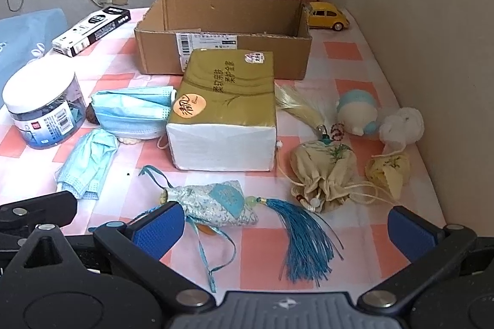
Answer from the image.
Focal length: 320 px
Q: Out of the small yellow pouch seen at 389,173 and the blue-white toy seen at 357,109, which is closer in?
(A) the blue-white toy
(B) the small yellow pouch
A: B
Q: Out of the open cardboard box seen at 223,43 and the tassel seen at 305,240, which is closer in?
(A) the tassel
(B) the open cardboard box
A: A
Q: Out of the white fluffy ball seen at 402,124 and the gold tissue pack seen at 225,113, which is closer in?
(A) the gold tissue pack
(B) the white fluffy ball
A: A
Q: Out of the cream drawstring pouch seen at 325,175 and the yellow toy car seen at 327,16, which is closer in?
(A) the yellow toy car
(B) the cream drawstring pouch
A: B
Q: What's the grasp width for the gold tissue pack seen at 225,113?
(A) 9 centimeters
(B) 5 centimeters
A: A
Q: How wide do my fingers need to spread to hold the blue-white toy seen at 357,109?
(A) 9 centimeters
(B) 5 centimeters
(C) 6 centimeters
A: B
